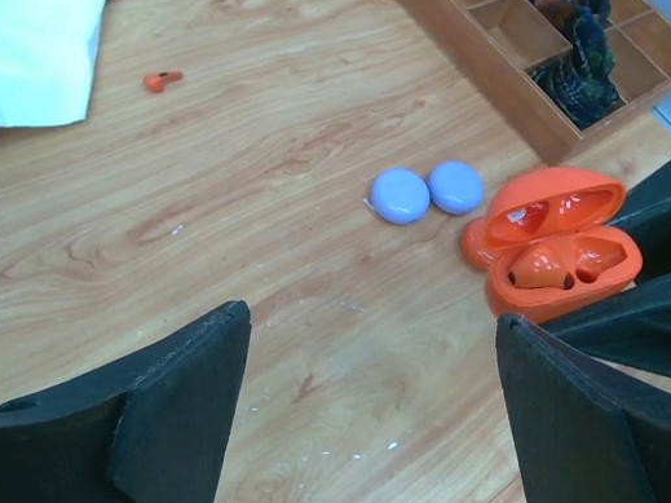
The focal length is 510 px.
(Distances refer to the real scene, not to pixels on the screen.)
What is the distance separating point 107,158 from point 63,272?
96 mm

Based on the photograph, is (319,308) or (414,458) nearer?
(414,458)

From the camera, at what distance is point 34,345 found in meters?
0.326

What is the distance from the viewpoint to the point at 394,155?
45.2 centimetres

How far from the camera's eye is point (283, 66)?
47.2 cm

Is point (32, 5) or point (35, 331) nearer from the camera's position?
point (35, 331)

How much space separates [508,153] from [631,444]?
0.452 metres

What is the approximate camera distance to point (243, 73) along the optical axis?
0.459 metres

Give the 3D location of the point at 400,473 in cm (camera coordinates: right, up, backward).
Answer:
(4.3, -14.9, -33.3)

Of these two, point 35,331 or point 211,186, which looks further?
point 211,186

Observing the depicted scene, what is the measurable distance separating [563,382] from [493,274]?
61 mm

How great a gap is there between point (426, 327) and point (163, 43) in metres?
0.335

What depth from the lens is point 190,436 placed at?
10.7cm

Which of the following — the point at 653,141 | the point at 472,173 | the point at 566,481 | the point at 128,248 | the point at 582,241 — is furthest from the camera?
the point at 653,141

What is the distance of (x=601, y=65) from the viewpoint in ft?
1.483

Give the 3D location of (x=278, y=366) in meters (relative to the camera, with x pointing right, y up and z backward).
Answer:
(-0.039, -0.079, -0.350)

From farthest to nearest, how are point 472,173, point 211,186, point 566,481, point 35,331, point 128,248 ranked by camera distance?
1. point 472,173
2. point 211,186
3. point 128,248
4. point 35,331
5. point 566,481

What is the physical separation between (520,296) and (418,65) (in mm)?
419

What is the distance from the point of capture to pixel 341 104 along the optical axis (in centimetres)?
46.6

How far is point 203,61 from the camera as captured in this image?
0.455 meters

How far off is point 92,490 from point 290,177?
360 millimetres

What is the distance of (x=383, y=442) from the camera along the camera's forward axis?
34.0 centimetres

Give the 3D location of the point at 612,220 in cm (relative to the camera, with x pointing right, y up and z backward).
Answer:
(9.3, 1.0, -16.2)
